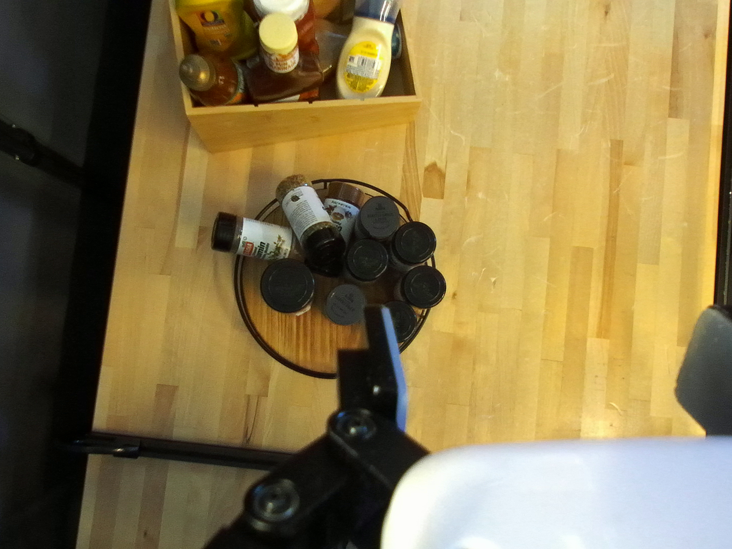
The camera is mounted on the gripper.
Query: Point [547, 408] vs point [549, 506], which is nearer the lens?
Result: point [549, 506]
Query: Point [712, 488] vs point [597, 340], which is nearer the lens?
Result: point [712, 488]
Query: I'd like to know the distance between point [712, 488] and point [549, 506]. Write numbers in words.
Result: two centimetres
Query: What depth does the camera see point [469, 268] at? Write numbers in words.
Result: seventy centimetres
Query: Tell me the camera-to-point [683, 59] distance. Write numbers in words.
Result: seventy-five centimetres
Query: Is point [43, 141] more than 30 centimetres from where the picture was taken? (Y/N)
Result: Y
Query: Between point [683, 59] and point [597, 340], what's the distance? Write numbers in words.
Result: thirty-nine centimetres
